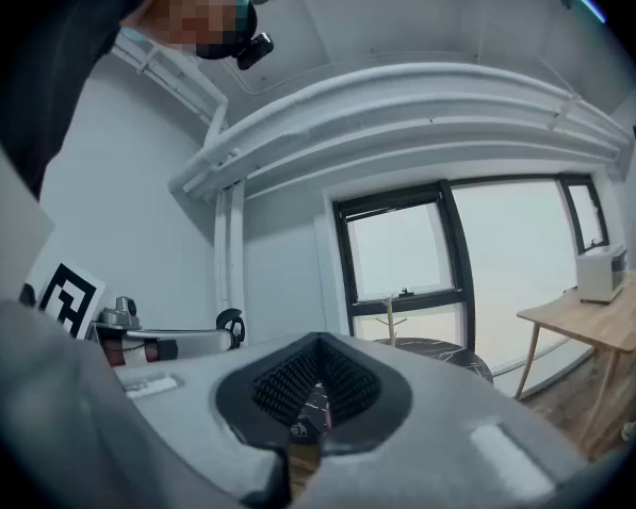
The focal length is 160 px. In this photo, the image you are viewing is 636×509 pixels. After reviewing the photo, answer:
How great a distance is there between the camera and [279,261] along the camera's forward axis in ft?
3.811

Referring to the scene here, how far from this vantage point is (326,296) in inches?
39.58

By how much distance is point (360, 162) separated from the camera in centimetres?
102.2

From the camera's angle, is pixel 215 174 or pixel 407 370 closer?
pixel 407 370

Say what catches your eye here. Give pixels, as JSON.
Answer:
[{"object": "mug tree", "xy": [392, 318]}]

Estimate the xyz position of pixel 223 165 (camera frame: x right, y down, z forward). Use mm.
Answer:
(-710, -661, 1009)

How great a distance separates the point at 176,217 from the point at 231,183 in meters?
0.553

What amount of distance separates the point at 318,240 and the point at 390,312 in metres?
0.634

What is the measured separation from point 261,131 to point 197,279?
4.020 ft

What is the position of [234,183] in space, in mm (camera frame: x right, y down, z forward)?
(-659, -559, 1130)

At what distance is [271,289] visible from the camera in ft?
3.821

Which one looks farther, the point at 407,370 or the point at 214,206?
the point at 214,206

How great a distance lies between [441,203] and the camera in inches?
41.54

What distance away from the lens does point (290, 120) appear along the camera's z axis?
0.761m

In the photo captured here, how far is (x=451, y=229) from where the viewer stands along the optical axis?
39.89 inches

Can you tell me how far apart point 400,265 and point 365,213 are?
50.6cm

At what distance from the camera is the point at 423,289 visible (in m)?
1.124

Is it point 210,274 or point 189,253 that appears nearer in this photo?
point 189,253
